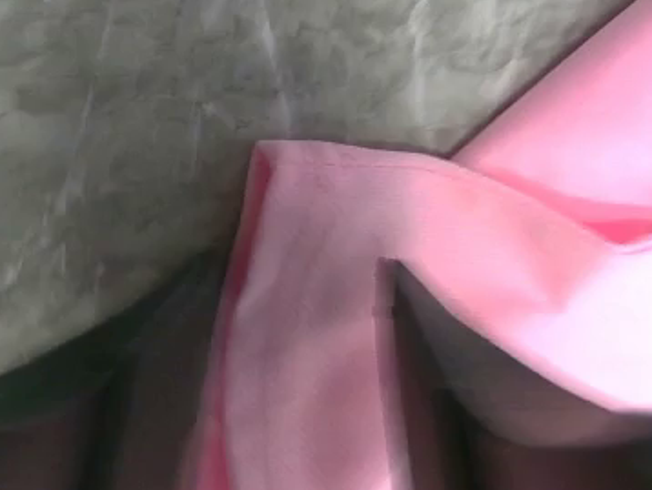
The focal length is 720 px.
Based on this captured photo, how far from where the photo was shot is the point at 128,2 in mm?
126

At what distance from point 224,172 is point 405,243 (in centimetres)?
4.5

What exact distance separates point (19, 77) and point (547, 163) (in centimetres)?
12.1

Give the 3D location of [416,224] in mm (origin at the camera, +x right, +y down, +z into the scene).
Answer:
(21, -5, 163)

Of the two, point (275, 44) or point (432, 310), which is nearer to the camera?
point (432, 310)

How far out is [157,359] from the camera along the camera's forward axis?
0.10m

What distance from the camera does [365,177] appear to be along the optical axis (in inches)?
6.15

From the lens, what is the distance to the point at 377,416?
6.79 inches

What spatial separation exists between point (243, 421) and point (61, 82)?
83mm

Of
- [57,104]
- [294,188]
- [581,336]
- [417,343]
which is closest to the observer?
[417,343]

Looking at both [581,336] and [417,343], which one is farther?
[581,336]

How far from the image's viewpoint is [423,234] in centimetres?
16.4

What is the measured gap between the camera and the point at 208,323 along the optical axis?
0.14 metres

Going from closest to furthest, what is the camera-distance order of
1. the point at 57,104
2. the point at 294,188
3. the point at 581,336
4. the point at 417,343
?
the point at 417,343, the point at 57,104, the point at 294,188, the point at 581,336

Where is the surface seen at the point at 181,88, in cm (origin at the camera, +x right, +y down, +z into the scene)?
(-2.8, -3.0, 13.6)

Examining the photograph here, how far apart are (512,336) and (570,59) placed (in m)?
0.07

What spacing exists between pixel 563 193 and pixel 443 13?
5.7 centimetres

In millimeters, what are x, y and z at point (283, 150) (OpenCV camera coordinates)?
(-9, -20, 150)

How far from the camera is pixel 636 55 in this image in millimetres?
173

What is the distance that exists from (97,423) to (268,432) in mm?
95

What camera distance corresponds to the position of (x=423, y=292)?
12.2cm

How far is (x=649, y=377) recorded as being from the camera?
0.750 feet
